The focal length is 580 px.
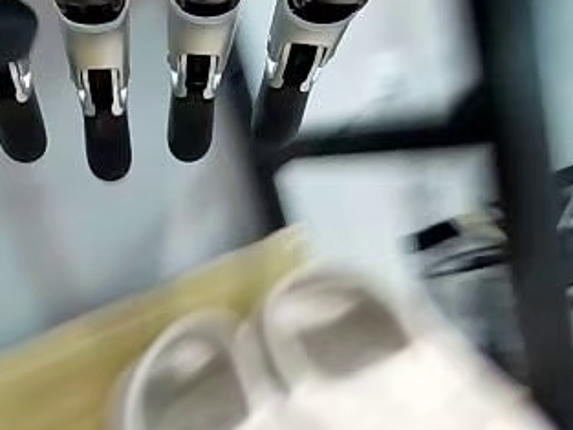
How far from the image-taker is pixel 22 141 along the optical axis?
162 mm

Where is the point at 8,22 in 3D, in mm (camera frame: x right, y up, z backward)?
(-28, 20, -56)

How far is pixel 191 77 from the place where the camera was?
0.165 metres

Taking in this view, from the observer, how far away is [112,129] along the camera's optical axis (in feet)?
0.556

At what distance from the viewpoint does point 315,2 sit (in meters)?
0.128

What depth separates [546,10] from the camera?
0.184 m

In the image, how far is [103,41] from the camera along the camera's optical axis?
0.136 m

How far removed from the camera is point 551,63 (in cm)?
18.7

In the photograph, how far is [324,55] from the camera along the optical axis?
156 mm

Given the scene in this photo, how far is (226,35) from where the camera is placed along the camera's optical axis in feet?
0.509

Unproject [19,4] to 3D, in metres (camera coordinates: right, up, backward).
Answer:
(-0.028, 0.023, -0.059)
